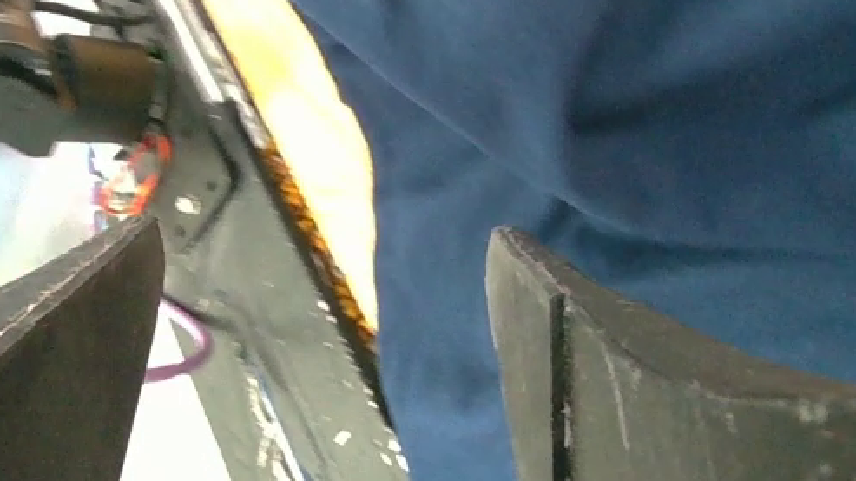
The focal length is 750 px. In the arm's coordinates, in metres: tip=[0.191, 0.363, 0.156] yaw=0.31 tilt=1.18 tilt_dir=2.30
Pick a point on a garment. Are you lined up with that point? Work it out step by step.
Garment: at (842, 181)
Going straight down, the gripper lands at: (621, 233)
Gap right in the image ≈ 0.063 m
Gap up in the image ≈ 0.013 m
Image right, in the arm's axes = (cos(yaw), sin(yaw)) = (cos(0.31), sin(0.31)) = (0.952, 0.305)
Image up, in the arm's axes = (-sin(yaw), cos(yaw)) = (-0.305, 0.952)
Move = gap right · image right + gap up · image up = 0.063 · (0.952, 0.305) + 0.013 · (-0.305, 0.952) = (0.056, 0.032) m
Goal = tip + move = (0.191, 0.363) + (0.056, 0.032) = (0.247, 0.395) m
Distance to move = √(0.056² + 0.032²) = 0.064 m
Lined up (within 0.02 m)? 0.064 ≥ 0.02, so no
